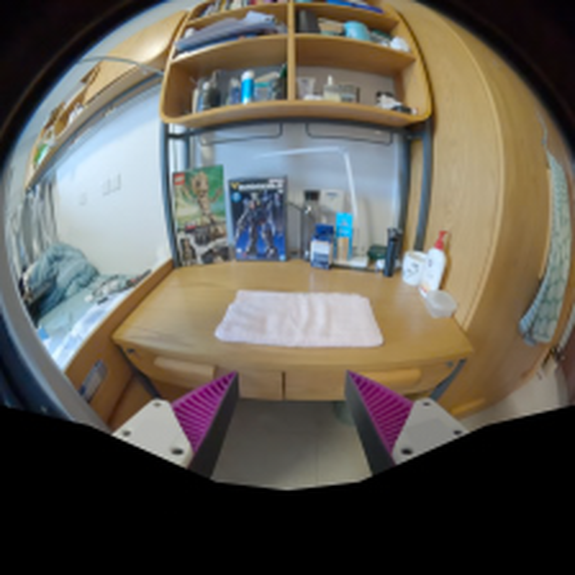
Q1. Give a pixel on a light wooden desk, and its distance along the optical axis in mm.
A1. 180,329, 485 mm

